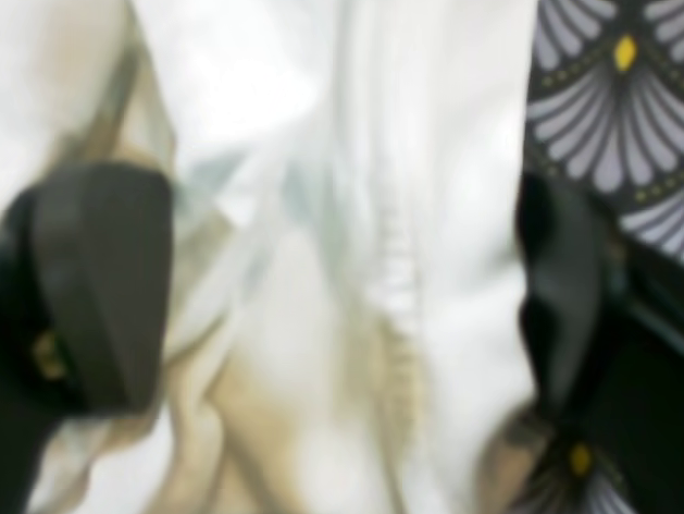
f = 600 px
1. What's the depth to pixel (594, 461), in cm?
11.9 centimetres
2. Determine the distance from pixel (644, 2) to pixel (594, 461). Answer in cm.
8.8 centimetres
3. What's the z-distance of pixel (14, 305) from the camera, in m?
0.075 metres
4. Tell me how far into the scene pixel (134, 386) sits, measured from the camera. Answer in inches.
3.3 inches
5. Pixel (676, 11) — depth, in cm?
10.9 centimetres
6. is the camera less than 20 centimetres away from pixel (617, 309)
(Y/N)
Y
